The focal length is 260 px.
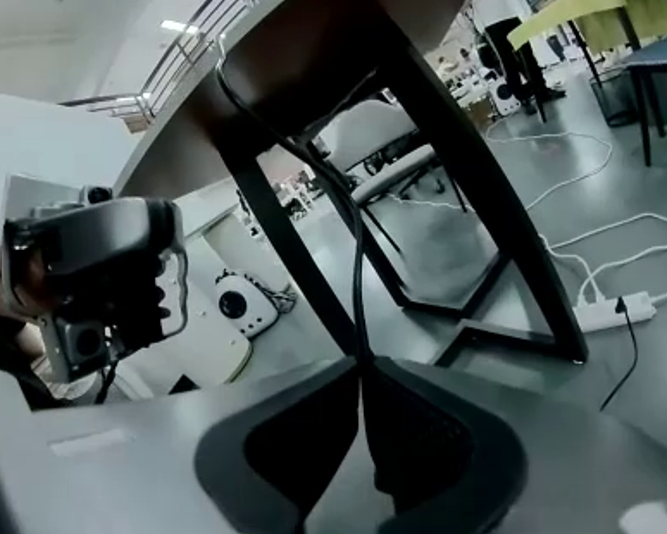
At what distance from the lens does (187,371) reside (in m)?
1.33

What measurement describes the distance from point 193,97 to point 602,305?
805 millimetres

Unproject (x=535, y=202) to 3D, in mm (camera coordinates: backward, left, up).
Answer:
(-880, -849, 255)

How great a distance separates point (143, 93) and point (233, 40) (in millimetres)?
5447

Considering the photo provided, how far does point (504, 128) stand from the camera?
73.62 inches

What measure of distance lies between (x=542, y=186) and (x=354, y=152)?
93.1 cm

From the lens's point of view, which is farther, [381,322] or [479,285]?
[381,322]

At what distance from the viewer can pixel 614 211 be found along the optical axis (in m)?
0.55

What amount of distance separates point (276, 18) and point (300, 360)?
1.22 metres

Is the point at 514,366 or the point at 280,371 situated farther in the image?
the point at 280,371

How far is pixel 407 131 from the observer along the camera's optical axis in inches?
44.84

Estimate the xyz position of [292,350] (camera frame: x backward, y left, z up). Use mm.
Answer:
(-1316, 212, -422)

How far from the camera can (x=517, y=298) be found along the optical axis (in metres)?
0.65

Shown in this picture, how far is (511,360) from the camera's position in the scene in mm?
538

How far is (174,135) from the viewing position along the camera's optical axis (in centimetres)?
26.2

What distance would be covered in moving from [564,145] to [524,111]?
51.92 inches

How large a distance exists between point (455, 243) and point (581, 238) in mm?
549

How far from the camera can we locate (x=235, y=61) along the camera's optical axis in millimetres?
195

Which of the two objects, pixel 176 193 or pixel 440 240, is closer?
pixel 176 193

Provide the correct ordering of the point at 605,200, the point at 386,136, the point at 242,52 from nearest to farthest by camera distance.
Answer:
the point at 242,52
the point at 605,200
the point at 386,136

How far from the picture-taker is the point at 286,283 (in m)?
2.08

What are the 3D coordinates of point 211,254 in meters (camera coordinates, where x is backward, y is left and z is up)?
(-1.772, 0.854, 0.075)

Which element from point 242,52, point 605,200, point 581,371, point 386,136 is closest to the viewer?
point 242,52
